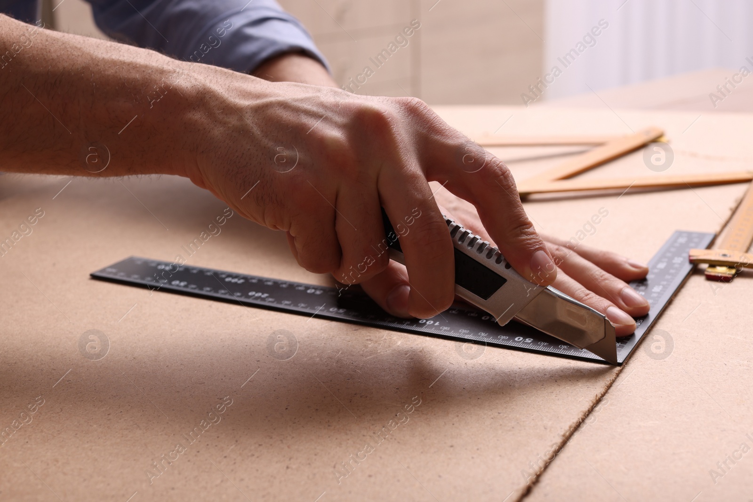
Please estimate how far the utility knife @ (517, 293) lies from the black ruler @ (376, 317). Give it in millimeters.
78 millimeters
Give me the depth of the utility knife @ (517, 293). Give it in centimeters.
41.0 centimeters
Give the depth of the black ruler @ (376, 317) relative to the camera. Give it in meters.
0.461 meters
